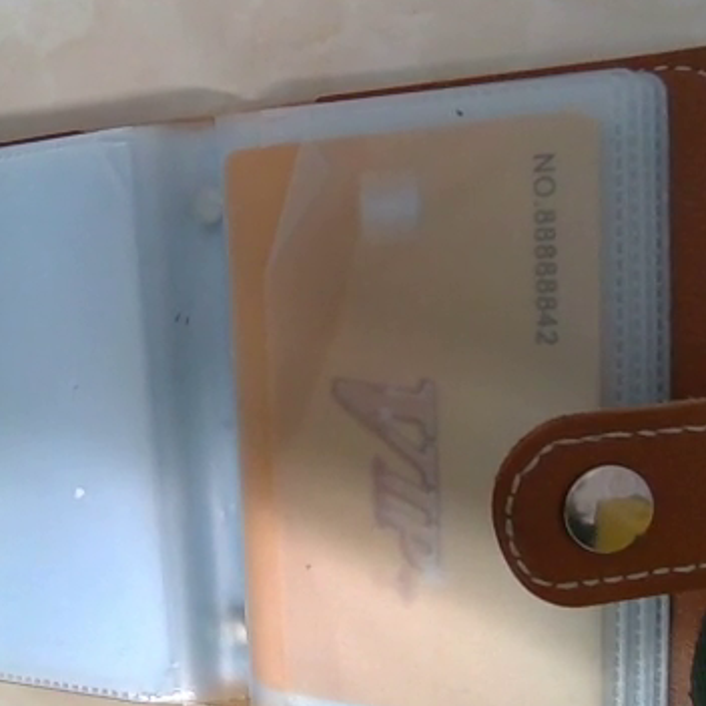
> Assuming the orange credit card seen at [410, 444] does not move, does the gripper need to slide leftward to line up with it? True or false?
False.
> Relative to the gripper, is the brown snap strap seen at [670, 494] on the right or the left in this photo?
right
> If the goal is to close the gap to the orange credit card seen at [410, 444], should the gripper travel up or down in the image?
up
